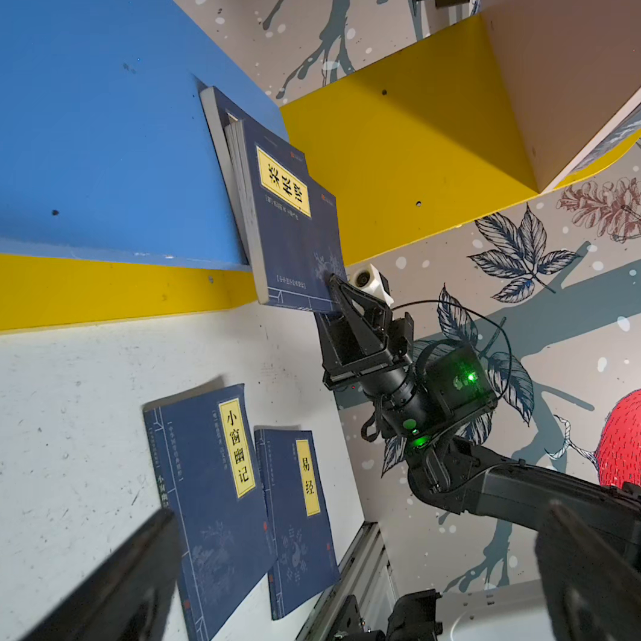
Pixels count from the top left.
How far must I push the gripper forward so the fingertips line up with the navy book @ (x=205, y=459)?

8.8 in.

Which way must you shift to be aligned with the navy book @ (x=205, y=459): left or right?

Left.

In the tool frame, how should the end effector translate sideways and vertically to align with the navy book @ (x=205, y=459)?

Left 5.7 in; down 8.9 in.

